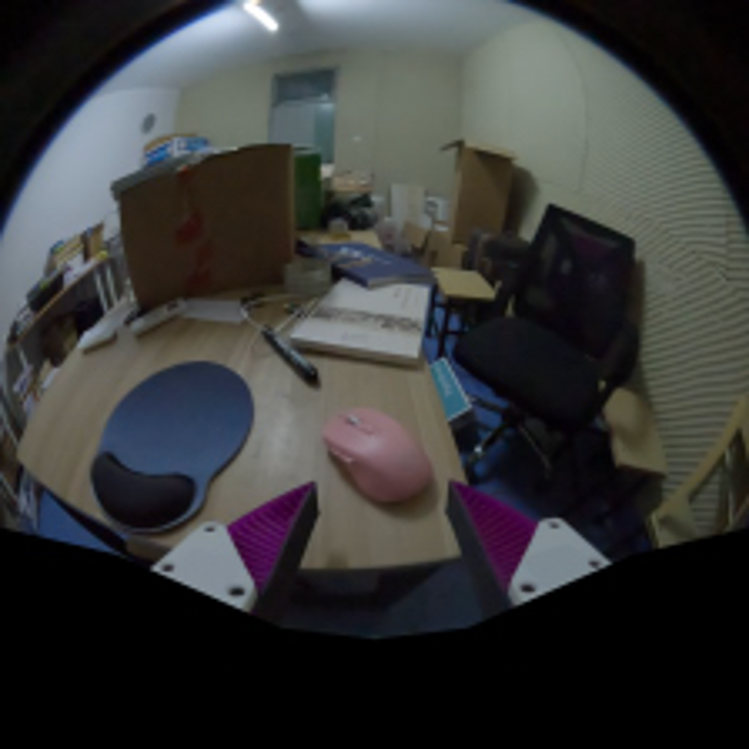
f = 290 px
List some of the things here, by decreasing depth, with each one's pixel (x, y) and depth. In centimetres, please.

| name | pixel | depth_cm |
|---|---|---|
| cardboard box | [416, 235] | 254.1 |
| cardboard box | [439, 252] | 221.4 |
| cardboard box | [483, 175] | 156.7 |
| wooden stool | [459, 289] | 133.2 |
| blue box | [456, 406] | 111.3 |
| black office chair | [560, 342] | 97.7 |
| dark blue book | [366, 265] | 59.9 |
| white power strip | [172, 309] | 47.4 |
| cardboard box | [222, 222] | 47.1 |
| white book | [386, 326] | 42.2 |
| black pen | [302, 366] | 34.6 |
| dark blue mouse pad | [158, 456] | 23.5 |
| pink computer mouse | [379, 456] | 22.6 |

